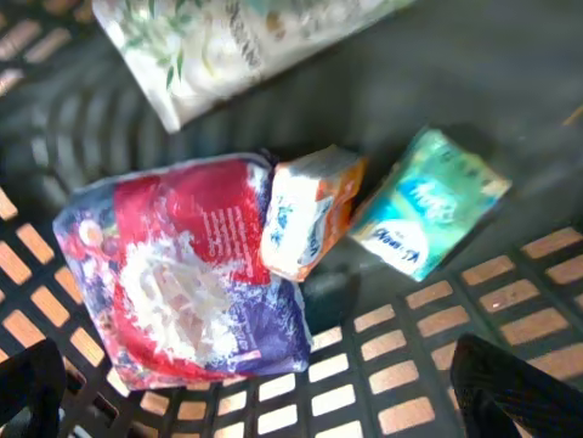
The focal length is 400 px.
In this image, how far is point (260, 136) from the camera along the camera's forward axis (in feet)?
0.76

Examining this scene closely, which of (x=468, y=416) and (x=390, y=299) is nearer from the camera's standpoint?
(x=468, y=416)

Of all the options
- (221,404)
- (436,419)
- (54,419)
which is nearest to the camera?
(54,419)

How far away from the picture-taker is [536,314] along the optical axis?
0.20 meters

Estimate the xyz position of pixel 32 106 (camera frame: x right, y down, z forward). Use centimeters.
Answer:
(-15.4, -6.7, 22.1)

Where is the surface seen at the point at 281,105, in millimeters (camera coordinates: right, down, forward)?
(-6, -65, 225)

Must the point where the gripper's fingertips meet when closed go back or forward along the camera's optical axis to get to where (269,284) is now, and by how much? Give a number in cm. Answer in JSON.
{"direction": "forward", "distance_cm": 10.9}

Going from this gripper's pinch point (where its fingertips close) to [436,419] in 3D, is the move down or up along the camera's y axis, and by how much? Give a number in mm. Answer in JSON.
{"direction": "down", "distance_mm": 56}

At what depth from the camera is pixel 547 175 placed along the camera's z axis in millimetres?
239

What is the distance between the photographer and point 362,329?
0.25 meters

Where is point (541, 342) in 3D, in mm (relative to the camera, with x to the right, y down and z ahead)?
(112, 56, 186)

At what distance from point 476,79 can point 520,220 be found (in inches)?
3.48

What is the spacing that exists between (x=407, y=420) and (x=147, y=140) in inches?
8.05

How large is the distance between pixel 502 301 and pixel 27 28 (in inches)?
10.39

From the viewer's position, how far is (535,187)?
0.24 m

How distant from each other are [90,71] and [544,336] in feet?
0.88

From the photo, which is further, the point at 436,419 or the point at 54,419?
the point at 436,419

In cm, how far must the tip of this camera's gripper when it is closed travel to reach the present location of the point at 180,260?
10.8

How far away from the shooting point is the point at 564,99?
8.73 inches

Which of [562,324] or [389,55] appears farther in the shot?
[389,55]

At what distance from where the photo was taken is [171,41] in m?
0.18

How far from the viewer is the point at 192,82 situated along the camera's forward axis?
0.635ft

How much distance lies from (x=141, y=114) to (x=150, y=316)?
0.12 metres

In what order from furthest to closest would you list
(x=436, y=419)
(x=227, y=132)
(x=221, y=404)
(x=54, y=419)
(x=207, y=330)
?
(x=221, y=404)
(x=227, y=132)
(x=207, y=330)
(x=436, y=419)
(x=54, y=419)

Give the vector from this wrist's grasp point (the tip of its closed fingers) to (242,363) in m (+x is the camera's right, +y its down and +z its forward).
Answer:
(-0.020, 0.049, 0.129)

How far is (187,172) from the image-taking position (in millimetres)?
192

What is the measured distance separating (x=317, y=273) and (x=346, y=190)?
8.1cm
